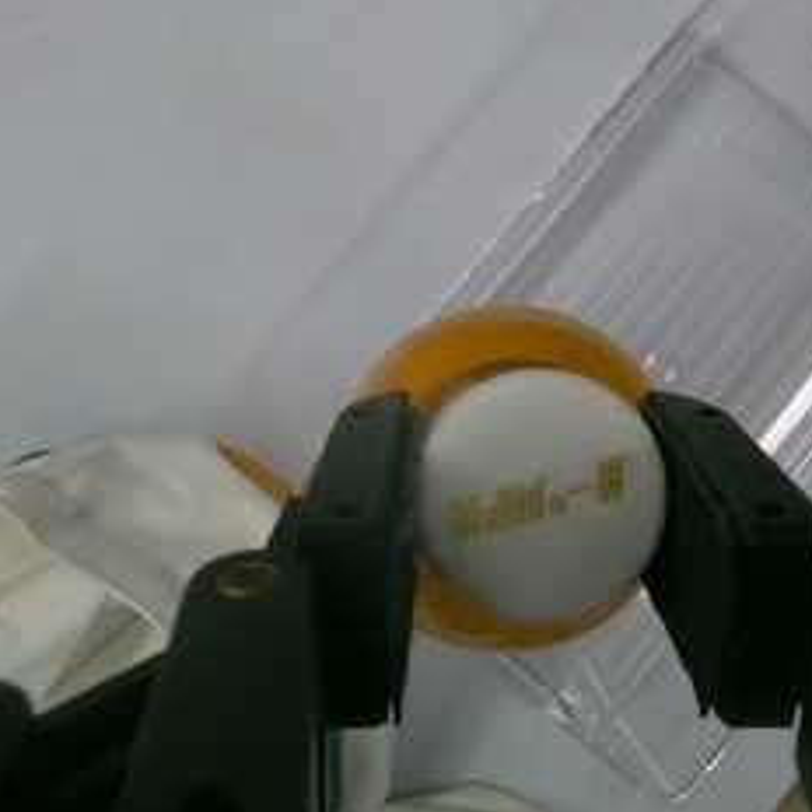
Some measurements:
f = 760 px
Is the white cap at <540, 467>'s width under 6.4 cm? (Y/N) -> Y
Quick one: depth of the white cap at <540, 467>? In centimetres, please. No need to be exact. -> Roughly 9 cm
